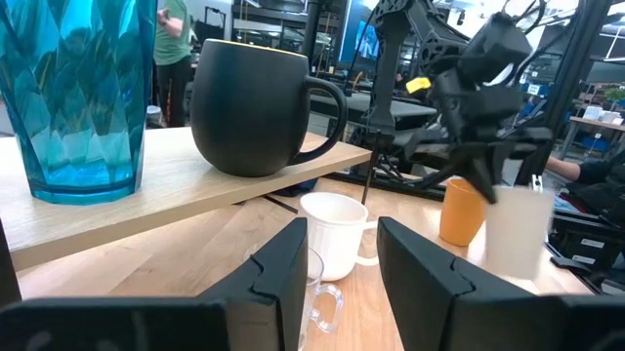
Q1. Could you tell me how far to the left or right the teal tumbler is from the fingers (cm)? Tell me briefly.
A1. Roughly 13.4 cm to the left.

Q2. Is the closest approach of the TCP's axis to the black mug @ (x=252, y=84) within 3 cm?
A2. No

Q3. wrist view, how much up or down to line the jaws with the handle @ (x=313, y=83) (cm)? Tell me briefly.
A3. Jog 4.1 cm up.

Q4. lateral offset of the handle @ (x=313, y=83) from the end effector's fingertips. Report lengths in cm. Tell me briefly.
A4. Roughly 1.1 cm to the left for the handle @ (x=313, y=83).

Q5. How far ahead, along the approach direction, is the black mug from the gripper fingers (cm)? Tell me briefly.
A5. I'd say 14.5 cm.

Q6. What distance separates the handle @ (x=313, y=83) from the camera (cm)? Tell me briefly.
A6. Approximately 25.9 cm.

